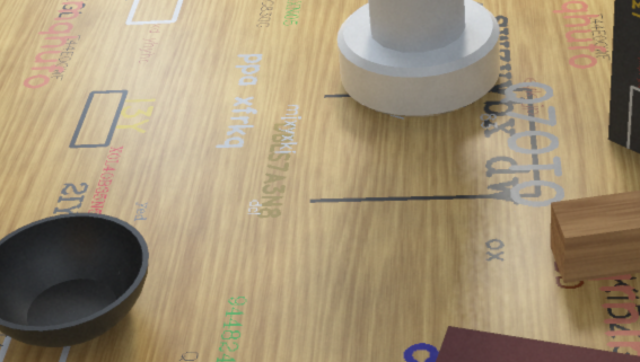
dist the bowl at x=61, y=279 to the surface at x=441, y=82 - 0.246 m
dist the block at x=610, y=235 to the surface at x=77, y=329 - 0.261 m
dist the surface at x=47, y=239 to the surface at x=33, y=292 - 0.029 m
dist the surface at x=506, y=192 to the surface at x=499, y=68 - 0.114 m
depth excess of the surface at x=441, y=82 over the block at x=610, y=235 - 0.125 m
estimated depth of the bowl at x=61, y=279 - 0.688 m
